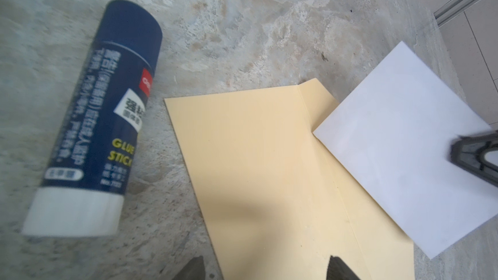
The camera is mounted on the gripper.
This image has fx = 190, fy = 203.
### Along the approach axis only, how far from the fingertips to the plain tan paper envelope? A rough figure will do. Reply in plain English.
Looks like 4 cm.

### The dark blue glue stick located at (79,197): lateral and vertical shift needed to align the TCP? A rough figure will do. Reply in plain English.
Go 6 cm left and 5 cm up.

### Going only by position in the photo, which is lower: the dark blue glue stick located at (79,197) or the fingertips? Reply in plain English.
In the photo, the fingertips appear lower than the dark blue glue stick located at (79,197).

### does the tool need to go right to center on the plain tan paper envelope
Yes.

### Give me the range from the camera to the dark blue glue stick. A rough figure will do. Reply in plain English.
About 7 cm.

